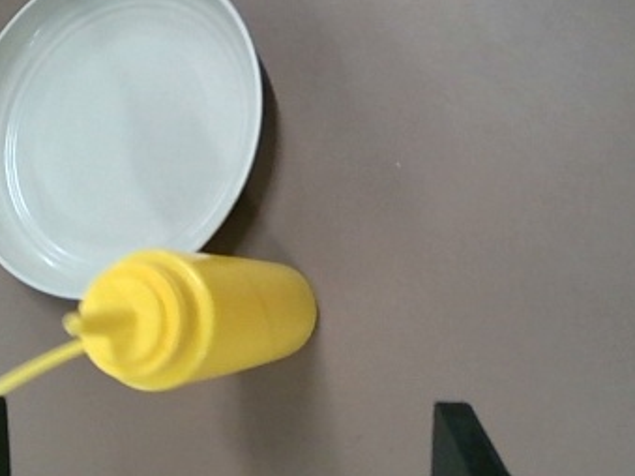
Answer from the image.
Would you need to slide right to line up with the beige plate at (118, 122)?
No
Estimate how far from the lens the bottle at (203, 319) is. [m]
0.246 metres
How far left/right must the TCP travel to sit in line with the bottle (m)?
Left: 0.013 metres
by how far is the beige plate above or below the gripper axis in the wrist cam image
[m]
Up: 0.047 metres
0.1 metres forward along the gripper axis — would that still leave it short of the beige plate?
Yes
